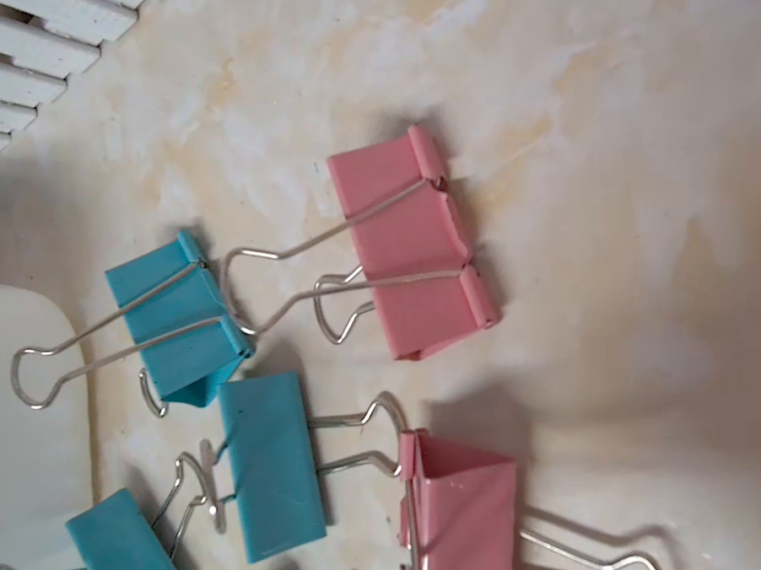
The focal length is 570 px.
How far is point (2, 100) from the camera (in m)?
0.255
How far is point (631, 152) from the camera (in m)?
0.121
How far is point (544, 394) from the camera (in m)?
0.137
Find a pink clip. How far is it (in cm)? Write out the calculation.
Pixel: (467, 546)
Edges: (405, 548), (514, 549)
Size in pixels = √((514 - 405)² + (549 - 548)²) = 109 px
Physical size ≈ 2.7 cm
Distance from the camera = focal length × physical size / size in pixels = 570 × 2.7 / 109 = 14.1 cm
